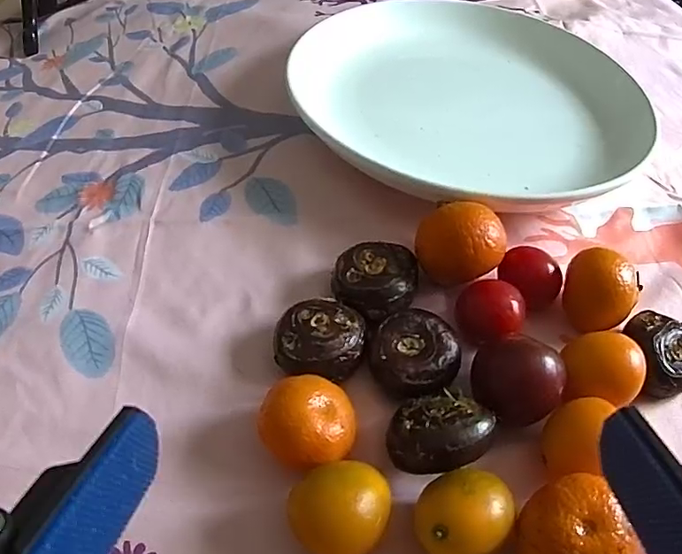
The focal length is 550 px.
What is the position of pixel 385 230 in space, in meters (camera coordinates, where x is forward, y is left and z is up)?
(0.291, -0.024, 0.025)

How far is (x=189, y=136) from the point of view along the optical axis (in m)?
0.343

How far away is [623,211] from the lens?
0.985 feet

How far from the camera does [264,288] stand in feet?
0.870

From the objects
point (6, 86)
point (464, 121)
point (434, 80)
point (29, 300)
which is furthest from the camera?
point (6, 86)

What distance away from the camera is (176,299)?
0.854ft

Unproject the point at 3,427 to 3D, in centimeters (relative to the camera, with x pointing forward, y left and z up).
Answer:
(21.0, 15.7, -7.0)

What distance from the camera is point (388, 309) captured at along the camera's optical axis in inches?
9.52

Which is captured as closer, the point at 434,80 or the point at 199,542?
the point at 199,542

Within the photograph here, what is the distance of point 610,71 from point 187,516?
1.324 ft

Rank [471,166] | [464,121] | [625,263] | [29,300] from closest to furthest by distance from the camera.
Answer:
1. [625,263]
2. [29,300]
3. [471,166]
4. [464,121]

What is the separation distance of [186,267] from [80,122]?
7.28 inches

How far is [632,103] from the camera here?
0.336 metres

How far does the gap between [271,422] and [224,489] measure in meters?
0.037

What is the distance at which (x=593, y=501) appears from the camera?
160 millimetres

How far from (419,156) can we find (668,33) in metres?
0.384

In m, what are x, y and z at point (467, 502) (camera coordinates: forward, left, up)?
(0.167, -0.041, -0.076)

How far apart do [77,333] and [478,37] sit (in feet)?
1.222

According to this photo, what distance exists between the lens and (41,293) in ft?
0.854

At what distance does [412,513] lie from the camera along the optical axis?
19.3cm

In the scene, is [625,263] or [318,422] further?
[625,263]

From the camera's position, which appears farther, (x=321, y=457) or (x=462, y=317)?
(x=462, y=317)

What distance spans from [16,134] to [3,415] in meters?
0.248
